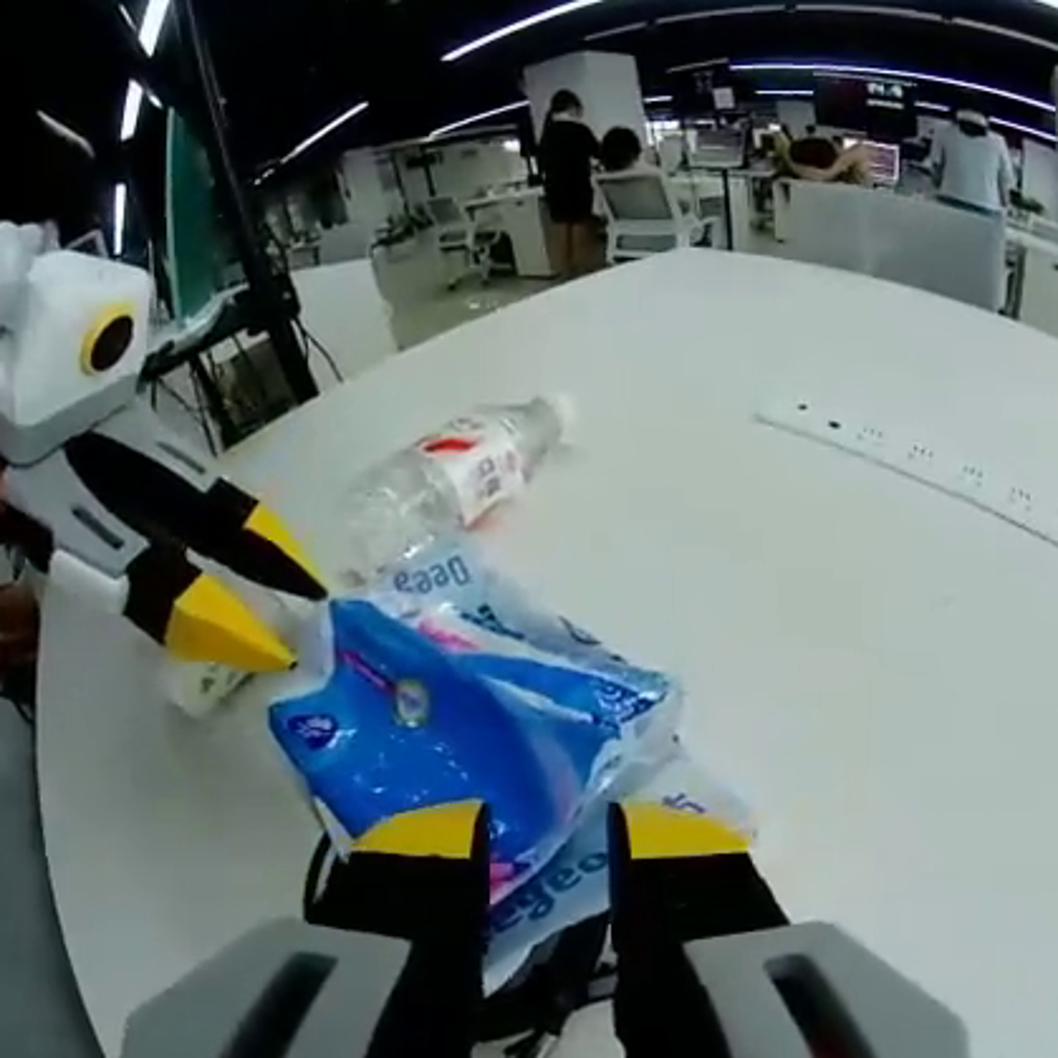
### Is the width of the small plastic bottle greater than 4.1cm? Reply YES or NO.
YES

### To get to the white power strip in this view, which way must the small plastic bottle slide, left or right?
right

